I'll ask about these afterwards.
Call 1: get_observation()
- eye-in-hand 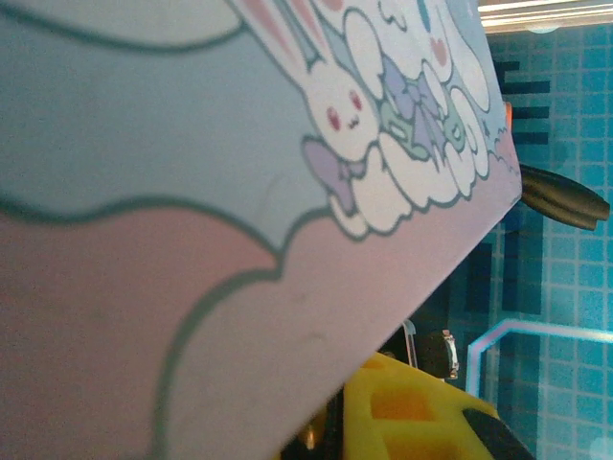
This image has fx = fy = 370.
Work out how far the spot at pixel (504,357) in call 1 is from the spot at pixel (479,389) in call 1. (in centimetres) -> 6.0
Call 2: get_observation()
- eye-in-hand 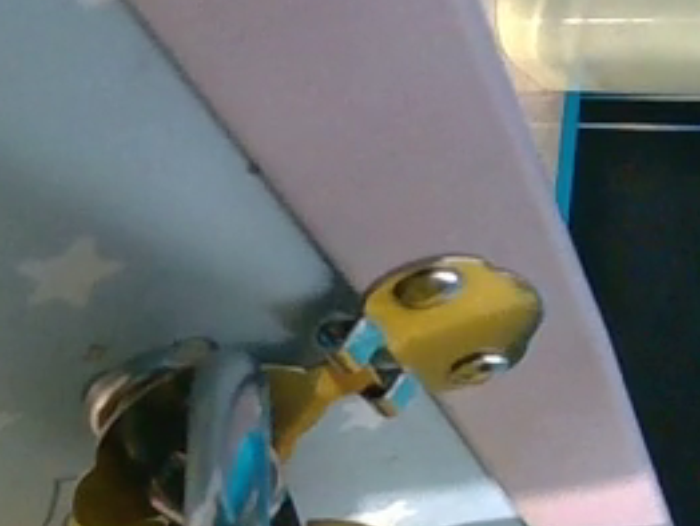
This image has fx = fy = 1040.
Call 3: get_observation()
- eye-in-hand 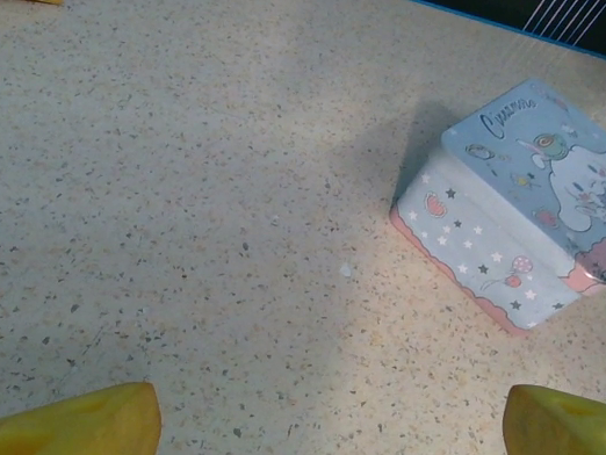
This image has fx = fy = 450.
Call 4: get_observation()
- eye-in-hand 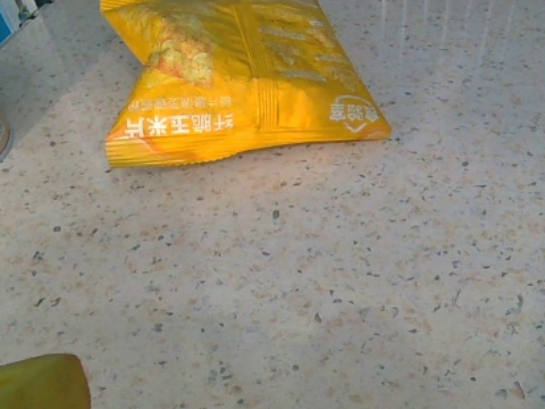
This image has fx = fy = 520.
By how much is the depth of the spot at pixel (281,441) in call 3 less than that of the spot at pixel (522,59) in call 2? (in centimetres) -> 30.0
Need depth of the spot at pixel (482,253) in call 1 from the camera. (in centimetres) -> 57.5
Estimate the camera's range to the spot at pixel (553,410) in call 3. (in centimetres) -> 7.3
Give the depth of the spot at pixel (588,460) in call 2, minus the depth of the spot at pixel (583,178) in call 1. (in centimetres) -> -43.4
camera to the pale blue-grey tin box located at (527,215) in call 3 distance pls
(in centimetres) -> 24.9
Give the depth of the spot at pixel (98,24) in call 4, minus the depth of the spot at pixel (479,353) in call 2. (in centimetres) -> 30.3
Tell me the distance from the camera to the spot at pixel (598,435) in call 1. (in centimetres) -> 50.0
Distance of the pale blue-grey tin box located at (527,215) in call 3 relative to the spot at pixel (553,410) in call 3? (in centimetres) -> 19.8
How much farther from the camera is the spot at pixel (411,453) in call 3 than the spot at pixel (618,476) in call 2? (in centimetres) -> 9.9
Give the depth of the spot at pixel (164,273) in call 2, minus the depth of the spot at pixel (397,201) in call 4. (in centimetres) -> -15.1
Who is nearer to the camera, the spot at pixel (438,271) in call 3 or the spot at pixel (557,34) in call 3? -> spot at pixel (438,271) in call 3
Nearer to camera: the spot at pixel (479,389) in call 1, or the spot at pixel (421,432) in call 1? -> spot at pixel (421,432) in call 1
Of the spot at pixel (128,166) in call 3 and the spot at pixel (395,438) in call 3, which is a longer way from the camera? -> spot at pixel (128,166) in call 3
